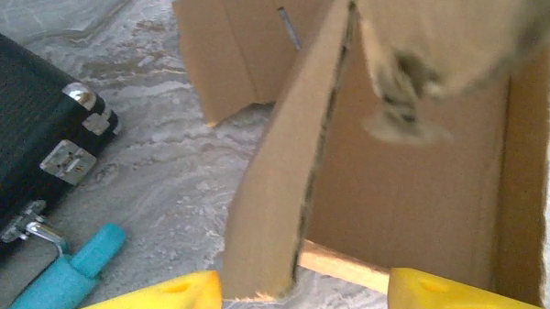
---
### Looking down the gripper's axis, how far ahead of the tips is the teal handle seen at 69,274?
11.3 centimeters.

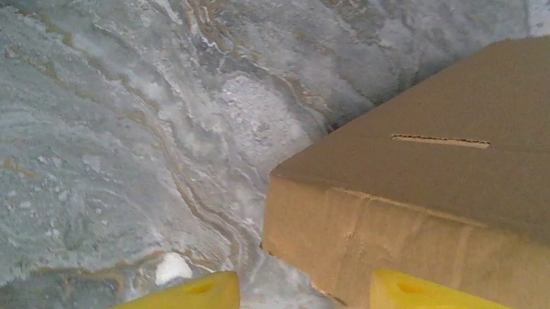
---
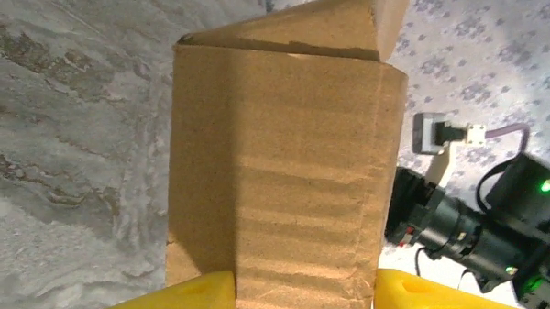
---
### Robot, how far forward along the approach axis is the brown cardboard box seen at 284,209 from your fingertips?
1.0 centimeters.

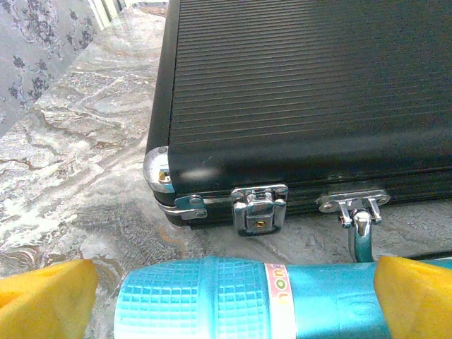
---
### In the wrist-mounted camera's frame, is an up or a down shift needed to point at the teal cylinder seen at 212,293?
Down.

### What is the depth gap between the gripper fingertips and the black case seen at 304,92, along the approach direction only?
8.0 centimeters.

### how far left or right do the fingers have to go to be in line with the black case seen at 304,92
3.7 centimeters to the right.

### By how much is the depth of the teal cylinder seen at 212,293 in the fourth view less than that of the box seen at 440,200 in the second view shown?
3.7 centimeters.

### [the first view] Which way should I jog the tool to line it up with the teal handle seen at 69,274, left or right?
Left.

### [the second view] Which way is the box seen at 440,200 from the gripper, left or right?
Right.

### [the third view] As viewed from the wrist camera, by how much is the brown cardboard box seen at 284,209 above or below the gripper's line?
1.8 centimeters up.

